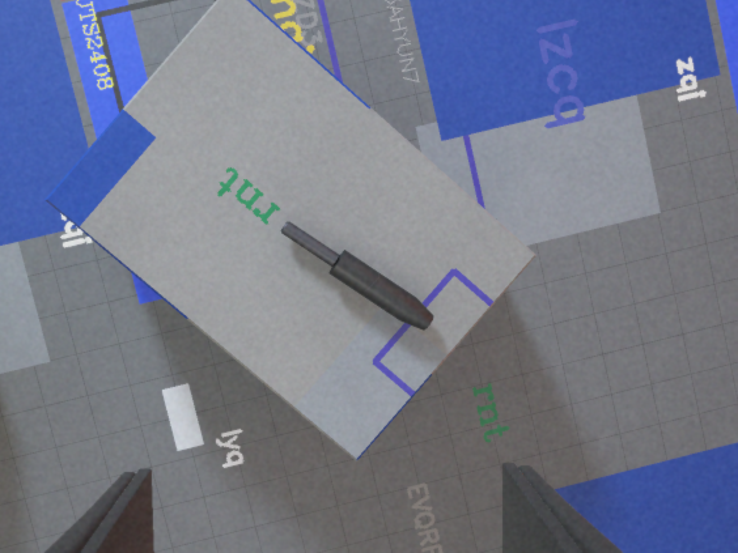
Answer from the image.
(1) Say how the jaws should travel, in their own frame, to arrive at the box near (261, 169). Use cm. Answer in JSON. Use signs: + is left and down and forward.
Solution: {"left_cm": 1.8, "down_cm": -6.6, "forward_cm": 7.0}
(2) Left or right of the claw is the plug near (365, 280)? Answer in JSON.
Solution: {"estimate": "right"}
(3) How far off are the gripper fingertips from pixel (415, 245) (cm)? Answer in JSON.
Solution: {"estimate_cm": 8.9}
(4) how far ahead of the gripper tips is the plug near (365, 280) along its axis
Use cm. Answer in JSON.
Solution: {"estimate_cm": 6.4}
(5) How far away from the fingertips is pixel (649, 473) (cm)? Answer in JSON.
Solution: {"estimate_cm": 18.7}
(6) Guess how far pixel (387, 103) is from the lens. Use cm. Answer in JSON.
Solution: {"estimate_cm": 23.3}
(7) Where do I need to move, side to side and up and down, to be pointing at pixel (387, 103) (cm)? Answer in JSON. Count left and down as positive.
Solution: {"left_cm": -2.3, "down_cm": -9.3}
